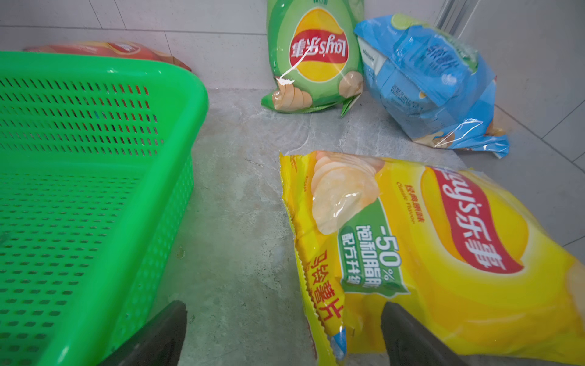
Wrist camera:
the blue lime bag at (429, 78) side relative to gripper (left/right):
Right.
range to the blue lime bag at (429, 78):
21.1 centimeters.
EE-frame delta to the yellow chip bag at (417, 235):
Right 8.0 centimeters / up 1.2 centimeters / forward 3.8 centimeters.
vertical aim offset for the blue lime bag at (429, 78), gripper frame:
Up 9.3 centimeters.
